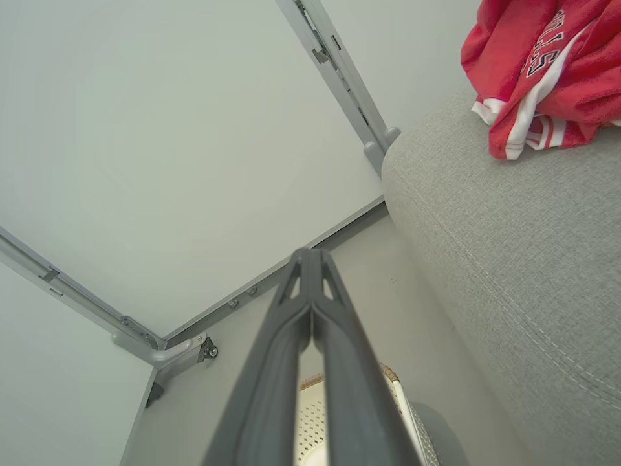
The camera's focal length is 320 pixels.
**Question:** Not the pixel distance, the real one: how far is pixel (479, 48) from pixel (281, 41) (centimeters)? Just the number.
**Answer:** 52.9

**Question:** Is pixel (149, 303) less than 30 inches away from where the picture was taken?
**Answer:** nope

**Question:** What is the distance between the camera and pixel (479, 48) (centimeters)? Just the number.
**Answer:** 32.2

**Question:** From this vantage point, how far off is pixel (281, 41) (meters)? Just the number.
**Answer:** 0.719

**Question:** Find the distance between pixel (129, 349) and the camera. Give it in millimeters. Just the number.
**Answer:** 938

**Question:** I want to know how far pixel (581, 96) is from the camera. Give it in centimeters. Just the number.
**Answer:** 22.7

